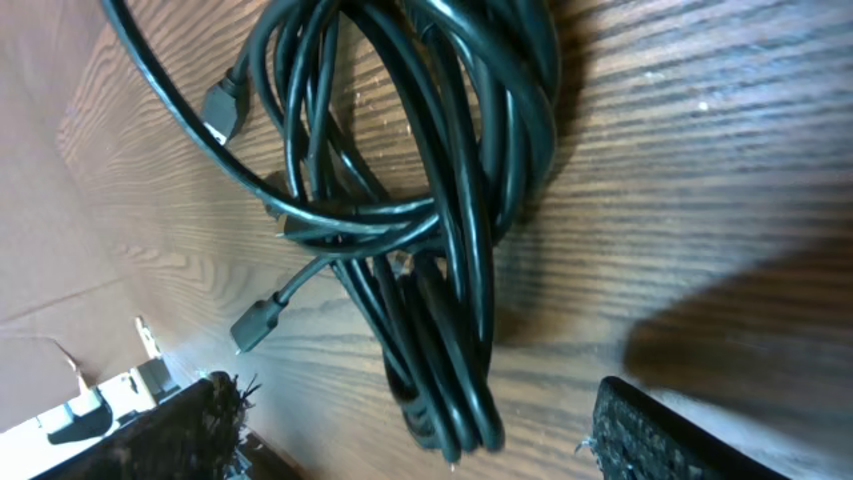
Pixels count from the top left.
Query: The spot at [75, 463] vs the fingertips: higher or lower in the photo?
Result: lower
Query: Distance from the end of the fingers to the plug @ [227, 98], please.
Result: 14.2 centimeters
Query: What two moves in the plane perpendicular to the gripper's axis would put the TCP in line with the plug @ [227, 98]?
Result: left: 7.9 centimeters / up: 5.1 centimeters
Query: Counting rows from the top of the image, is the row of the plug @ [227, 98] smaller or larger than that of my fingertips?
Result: smaller
